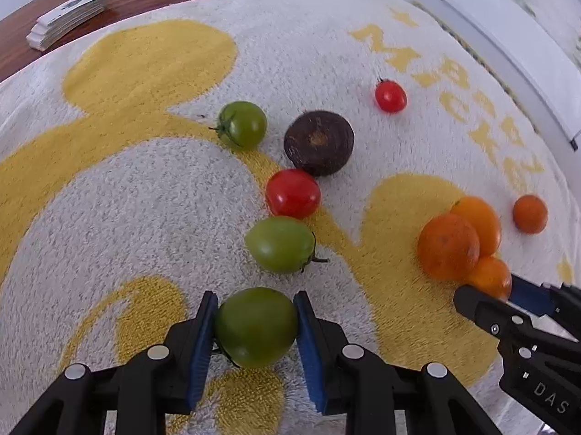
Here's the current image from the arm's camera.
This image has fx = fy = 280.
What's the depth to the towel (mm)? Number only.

143

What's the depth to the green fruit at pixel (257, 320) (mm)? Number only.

100

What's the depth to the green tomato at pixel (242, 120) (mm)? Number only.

146

